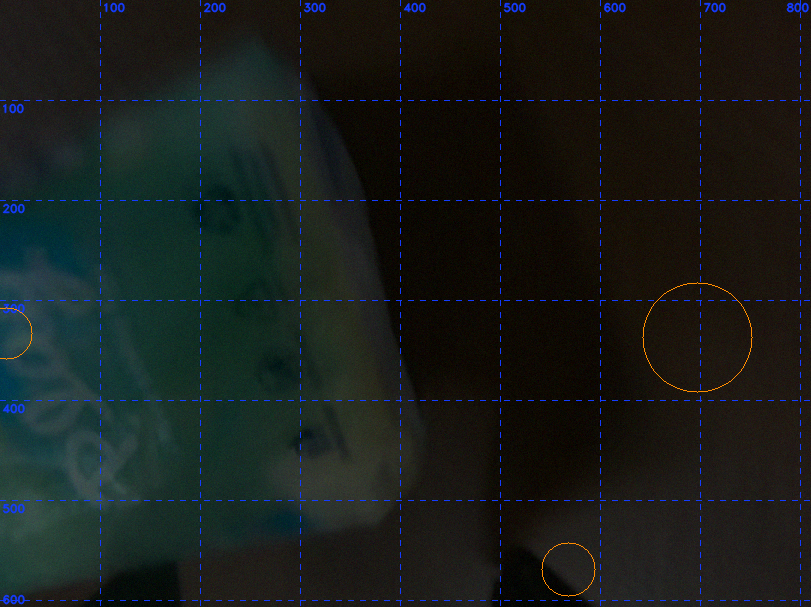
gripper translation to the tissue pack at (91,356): 0.03 m left, 0.04 m up and 0.01 m back.
